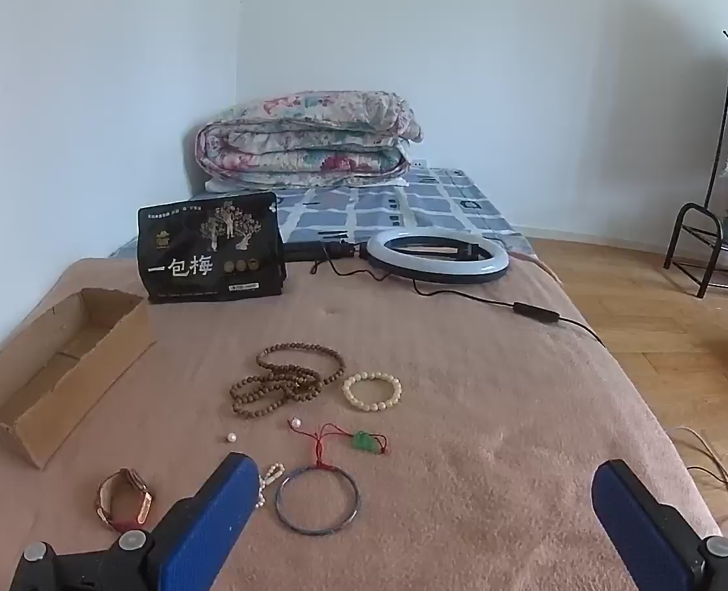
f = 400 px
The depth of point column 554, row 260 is 161.0 centimetres.
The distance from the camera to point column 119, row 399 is 39.5 centimetres.
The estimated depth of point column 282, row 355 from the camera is 47.0 centimetres.
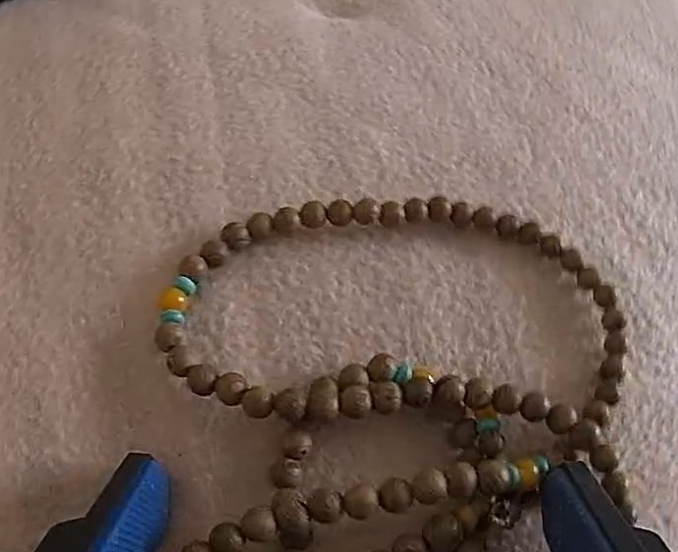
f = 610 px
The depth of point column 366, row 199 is 14.6 centimetres.
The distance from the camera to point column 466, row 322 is 14.0 centimetres.
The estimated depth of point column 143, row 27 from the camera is 18.6 centimetres.
